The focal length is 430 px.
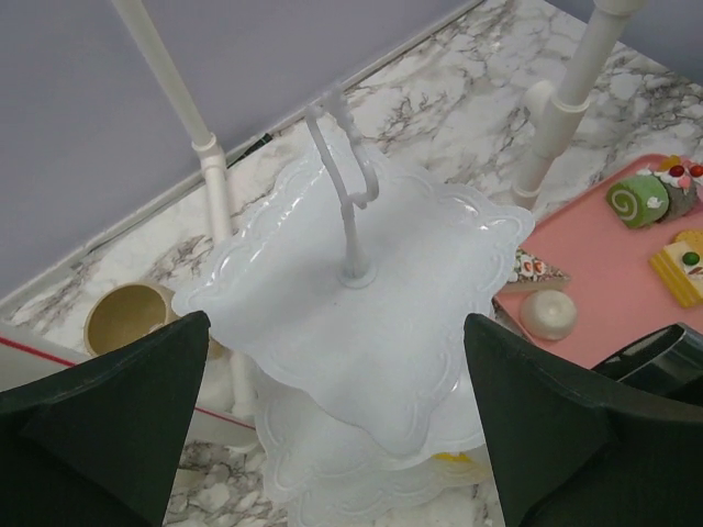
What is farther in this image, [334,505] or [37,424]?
[334,505]

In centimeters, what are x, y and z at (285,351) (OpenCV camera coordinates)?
(-3.5, 4.1, 21.5)

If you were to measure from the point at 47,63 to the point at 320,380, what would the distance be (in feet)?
1.389

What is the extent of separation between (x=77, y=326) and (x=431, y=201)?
0.478 m

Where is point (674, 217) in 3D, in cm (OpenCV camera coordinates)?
(37.5, -6.0, 49.9)

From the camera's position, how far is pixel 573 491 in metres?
0.076

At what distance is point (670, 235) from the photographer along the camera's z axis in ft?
1.653

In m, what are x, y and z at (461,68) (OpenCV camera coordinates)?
(0.164, -0.307, 0.656)

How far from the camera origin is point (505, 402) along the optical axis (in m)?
0.109

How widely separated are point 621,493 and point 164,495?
4.22 inches

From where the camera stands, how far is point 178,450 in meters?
0.123

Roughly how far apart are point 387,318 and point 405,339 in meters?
0.015

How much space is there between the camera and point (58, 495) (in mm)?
74

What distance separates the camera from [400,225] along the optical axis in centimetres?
24.9

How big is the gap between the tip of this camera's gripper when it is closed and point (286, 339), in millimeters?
77

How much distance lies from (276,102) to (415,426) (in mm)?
544

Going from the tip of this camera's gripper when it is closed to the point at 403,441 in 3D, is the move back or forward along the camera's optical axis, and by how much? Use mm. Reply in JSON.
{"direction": "forward", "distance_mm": 45}

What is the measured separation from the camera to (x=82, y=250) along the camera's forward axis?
22.37 inches

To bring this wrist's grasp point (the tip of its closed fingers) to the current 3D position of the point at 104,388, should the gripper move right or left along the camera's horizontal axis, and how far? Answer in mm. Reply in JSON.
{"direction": "left", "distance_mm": 44}

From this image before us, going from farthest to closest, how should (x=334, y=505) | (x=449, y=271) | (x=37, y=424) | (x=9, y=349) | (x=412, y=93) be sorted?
(x=412, y=93) → (x=334, y=505) → (x=449, y=271) → (x=9, y=349) → (x=37, y=424)

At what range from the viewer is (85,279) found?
0.547 meters

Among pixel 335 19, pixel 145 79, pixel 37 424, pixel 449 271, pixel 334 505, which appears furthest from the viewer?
pixel 335 19

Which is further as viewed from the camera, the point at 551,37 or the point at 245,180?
the point at 551,37

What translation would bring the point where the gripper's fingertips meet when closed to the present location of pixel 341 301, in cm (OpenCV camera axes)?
(-0.1, -0.1, 8.2)

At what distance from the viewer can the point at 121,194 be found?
22.06 inches

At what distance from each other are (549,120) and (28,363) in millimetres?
422

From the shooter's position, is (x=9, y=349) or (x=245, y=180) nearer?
(x=9, y=349)
